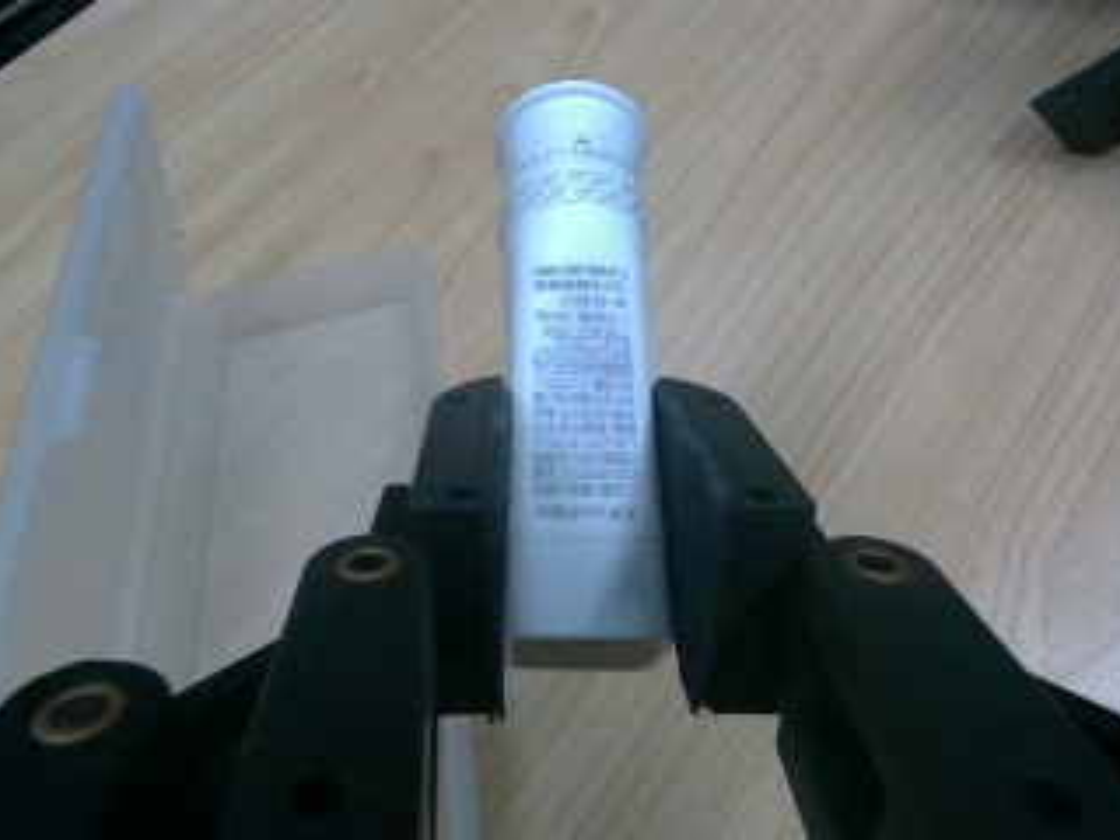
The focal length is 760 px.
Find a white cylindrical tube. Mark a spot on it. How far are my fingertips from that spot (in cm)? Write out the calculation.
Where the fingertips would meet: pixel (572, 471), depth ~ 11.4 cm
White cylindrical tube: pixel (579, 376), depth ~ 10.1 cm
Ahead = object depth - fingertip depth = 10.1 - 11.4 = -1.3 cm
Right of the fingertips ~ 0.0 cm
Down from the fingertips ~ -1.3 cm
Total distance = sqrt(ahead**2 + right**2 + down**2) = sqrt((-1.3)**2 + 0.0**2 + (-1.3)**2) = 1.8 cm
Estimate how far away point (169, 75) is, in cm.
33.0
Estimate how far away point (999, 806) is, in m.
0.05
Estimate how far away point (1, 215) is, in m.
0.30
